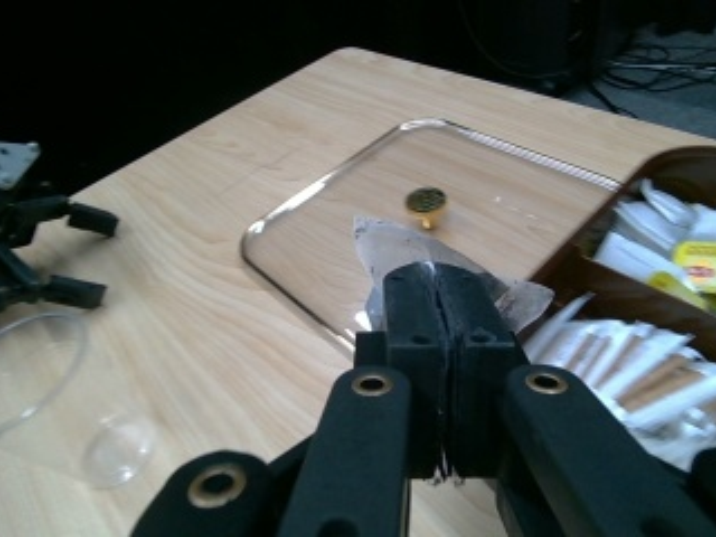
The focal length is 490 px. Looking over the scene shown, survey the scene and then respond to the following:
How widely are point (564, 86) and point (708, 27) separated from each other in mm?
759

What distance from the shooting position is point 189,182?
517 millimetres

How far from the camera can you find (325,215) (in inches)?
17.00

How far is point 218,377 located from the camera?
333 millimetres

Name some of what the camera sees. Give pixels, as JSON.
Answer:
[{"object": "thin translucent grey packet", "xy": [388, 247]}]

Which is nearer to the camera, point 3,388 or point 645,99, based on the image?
point 3,388

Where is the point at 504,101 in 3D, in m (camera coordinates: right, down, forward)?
(0.156, -0.178, 0.509)

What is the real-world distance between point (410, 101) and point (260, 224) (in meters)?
0.23

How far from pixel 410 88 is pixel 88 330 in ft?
1.37

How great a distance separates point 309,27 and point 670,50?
143.4 cm

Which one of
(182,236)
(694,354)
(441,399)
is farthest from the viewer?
(182,236)

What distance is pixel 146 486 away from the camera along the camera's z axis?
289 mm

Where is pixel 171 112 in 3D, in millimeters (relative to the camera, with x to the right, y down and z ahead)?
(-422, -353, 1125)

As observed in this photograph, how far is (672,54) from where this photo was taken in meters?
1.79

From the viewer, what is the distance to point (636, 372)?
0.768 ft

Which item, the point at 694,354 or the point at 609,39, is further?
the point at 609,39

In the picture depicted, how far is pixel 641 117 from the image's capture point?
1553 millimetres

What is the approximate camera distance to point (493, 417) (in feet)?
0.26
